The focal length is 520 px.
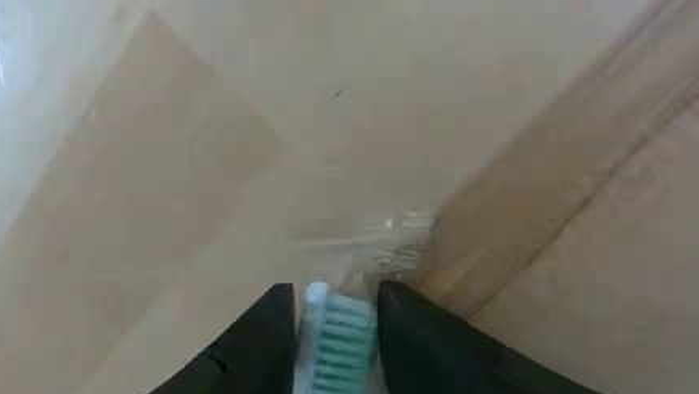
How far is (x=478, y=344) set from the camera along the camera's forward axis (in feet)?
0.259

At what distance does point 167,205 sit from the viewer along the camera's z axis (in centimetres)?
11.7

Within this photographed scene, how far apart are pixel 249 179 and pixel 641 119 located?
7.3cm

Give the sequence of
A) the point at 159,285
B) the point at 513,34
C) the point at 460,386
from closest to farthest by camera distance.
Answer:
the point at 460,386 < the point at 513,34 < the point at 159,285

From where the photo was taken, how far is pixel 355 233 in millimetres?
108

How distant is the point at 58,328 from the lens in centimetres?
13.2

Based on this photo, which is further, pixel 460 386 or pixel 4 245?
pixel 4 245

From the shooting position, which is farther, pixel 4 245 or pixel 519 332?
pixel 4 245

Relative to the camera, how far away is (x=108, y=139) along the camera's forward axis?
0.389ft

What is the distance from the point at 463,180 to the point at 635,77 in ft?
0.105

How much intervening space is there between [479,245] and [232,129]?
5.6cm

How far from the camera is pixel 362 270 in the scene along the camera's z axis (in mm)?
108

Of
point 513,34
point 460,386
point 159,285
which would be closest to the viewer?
point 460,386

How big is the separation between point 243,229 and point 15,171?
0.216 feet

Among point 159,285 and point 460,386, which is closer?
point 460,386

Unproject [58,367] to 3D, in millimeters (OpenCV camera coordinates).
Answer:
(-80, 47, 134)

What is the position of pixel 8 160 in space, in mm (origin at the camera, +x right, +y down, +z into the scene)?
(-88, -10, 127)

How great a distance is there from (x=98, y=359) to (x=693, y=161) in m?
0.137

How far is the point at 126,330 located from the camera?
12.6 centimetres

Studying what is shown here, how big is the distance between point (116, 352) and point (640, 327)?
11.8 cm

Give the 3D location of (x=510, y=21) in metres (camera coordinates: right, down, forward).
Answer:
(0.027, -0.030, 0.095)

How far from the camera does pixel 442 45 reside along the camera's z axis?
99mm

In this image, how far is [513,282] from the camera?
10.2 cm
